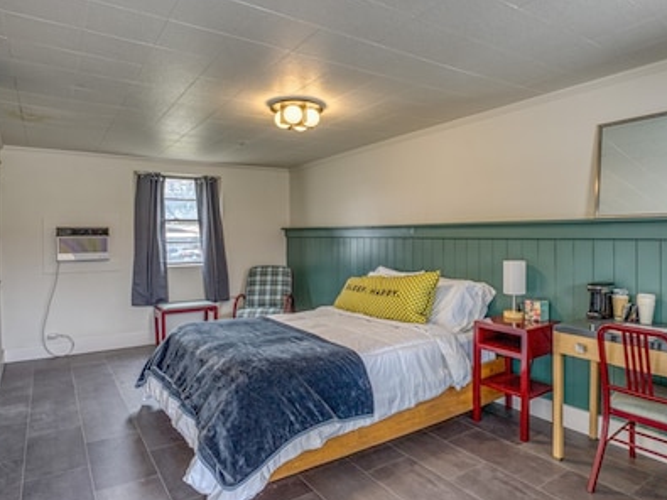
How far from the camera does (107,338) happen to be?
5725 millimetres

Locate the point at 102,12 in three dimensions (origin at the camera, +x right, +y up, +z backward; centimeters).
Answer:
(-102, 105, -219)

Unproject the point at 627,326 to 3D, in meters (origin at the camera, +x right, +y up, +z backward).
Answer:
(1.46, -0.38, -2.32)

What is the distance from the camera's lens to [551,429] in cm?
319

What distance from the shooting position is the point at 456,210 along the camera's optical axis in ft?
13.6

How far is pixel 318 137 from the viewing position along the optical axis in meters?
4.74

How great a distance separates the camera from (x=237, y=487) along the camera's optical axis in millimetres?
2297

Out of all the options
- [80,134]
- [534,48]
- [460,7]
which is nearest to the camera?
[460,7]

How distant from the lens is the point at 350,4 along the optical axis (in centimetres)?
208

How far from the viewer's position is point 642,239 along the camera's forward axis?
2814 mm

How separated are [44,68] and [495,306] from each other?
3.42 meters

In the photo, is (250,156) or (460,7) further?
(250,156)

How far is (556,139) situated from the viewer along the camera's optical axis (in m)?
3.30

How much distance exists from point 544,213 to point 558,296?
1.97 feet

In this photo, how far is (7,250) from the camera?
205 inches

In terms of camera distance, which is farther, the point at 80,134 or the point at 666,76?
the point at 80,134

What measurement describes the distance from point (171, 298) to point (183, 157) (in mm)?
1729

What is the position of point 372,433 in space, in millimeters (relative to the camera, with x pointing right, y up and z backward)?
(242, -1108, -2914)

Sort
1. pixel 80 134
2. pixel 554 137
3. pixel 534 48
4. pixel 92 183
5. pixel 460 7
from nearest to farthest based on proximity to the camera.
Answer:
pixel 460 7 < pixel 534 48 < pixel 554 137 < pixel 80 134 < pixel 92 183

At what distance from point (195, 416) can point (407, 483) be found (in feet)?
3.98

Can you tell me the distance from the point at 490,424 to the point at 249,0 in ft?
9.74

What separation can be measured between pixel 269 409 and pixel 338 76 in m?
1.98

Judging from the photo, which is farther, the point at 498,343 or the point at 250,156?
the point at 250,156
